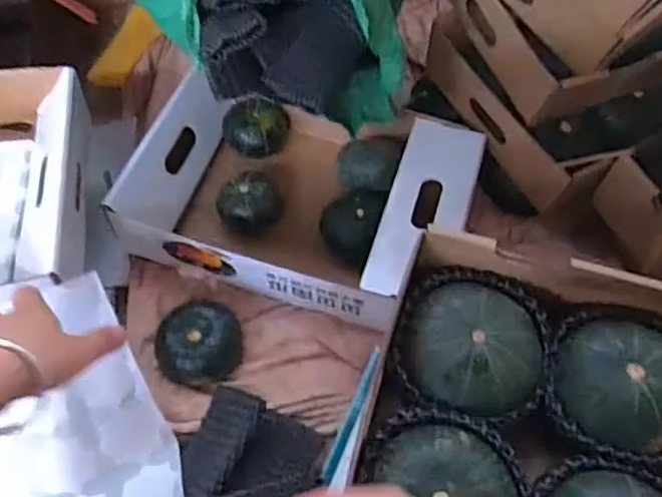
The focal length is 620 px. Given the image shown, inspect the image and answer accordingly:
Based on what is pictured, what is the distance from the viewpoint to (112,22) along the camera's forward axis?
101.1cm

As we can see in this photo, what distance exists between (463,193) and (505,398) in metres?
0.301

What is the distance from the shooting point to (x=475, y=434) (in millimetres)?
431

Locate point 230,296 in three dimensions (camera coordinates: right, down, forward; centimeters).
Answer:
(-11.6, 5.5, 70.9)

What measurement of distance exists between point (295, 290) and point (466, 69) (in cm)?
33.8

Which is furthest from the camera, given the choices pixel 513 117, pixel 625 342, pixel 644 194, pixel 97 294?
pixel 513 117

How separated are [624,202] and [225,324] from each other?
444mm

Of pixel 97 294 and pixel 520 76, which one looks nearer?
pixel 97 294

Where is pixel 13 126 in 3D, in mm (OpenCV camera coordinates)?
(-379, -146, 737)

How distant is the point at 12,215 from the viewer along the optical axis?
65.5 centimetres

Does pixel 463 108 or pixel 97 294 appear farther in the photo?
pixel 463 108

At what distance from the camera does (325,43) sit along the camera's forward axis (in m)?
0.639

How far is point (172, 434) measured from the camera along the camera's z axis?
2.029 ft

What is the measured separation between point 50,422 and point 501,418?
16.53 inches

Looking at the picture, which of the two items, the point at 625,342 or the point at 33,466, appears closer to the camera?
the point at 625,342

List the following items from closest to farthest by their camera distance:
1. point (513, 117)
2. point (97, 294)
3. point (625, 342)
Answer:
point (625, 342), point (97, 294), point (513, 117)

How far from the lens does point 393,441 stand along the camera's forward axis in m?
0.427

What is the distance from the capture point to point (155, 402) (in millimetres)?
618

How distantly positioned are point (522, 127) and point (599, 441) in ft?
1.246

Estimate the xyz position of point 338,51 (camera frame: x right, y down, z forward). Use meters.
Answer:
(0.008, -0.204, 0.638)

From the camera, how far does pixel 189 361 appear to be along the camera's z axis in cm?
62.8

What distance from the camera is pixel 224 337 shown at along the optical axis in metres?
0.649
